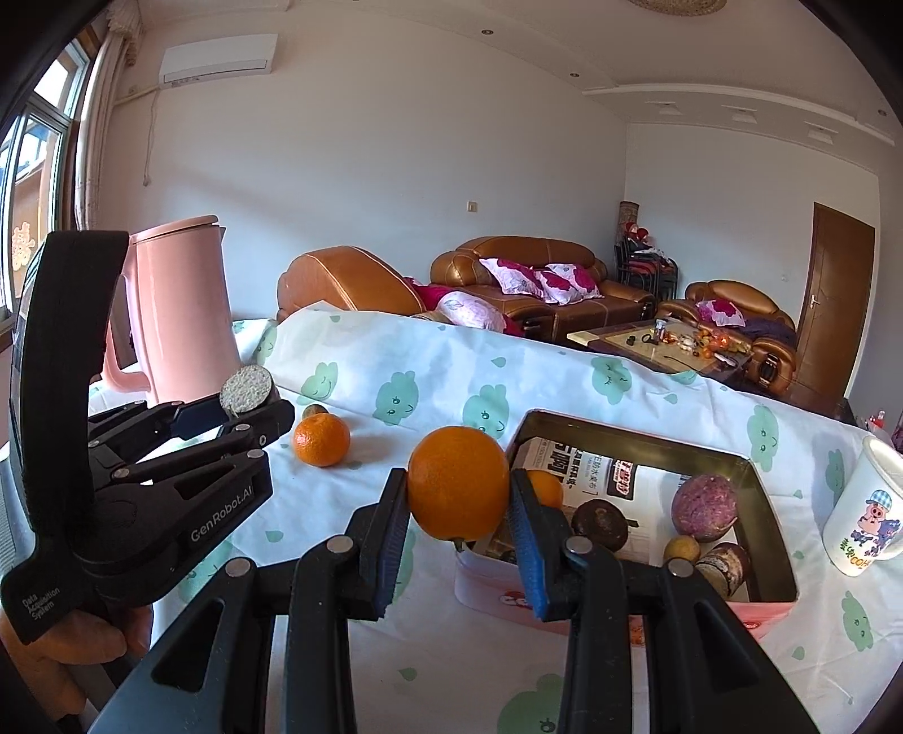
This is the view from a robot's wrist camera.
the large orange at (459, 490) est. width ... 3.2 cm
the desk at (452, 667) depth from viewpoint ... 12.7 cm
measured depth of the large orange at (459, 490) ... 10.1 cm
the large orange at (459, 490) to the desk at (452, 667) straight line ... 10.6 cm
